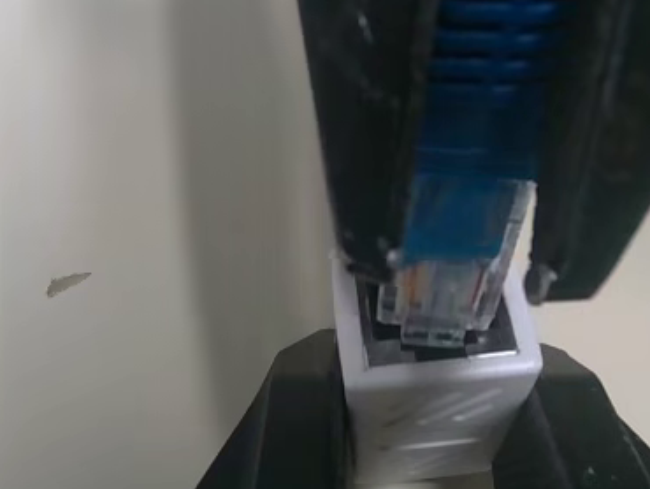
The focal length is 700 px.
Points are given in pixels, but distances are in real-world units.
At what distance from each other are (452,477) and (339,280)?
0.116ft

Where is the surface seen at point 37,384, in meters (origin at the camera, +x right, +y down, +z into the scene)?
(-0.042, 0.021, 0.103)

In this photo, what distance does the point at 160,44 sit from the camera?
5.36 inches

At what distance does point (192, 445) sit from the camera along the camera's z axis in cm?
9.8

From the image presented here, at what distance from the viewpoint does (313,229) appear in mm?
116

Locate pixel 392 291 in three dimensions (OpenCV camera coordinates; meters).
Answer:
(0.007, 0.005, 0.068)

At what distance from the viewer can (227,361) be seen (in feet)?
0.341

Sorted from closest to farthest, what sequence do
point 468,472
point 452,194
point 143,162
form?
point 452,194 < point 468,472 < point 143,162

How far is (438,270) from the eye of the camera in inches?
2.53

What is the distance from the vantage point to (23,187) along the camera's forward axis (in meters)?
0.119

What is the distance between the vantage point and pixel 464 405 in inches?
2.89

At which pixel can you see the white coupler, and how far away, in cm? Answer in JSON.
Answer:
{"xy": [434, 401], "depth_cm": 7.3}

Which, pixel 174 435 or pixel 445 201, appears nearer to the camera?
pixel 445 201

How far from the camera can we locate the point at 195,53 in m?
0.135

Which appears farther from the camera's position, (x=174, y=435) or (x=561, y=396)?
(x=174, y=435)

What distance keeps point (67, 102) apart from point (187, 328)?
5.0 cm

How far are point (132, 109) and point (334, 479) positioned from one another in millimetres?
86
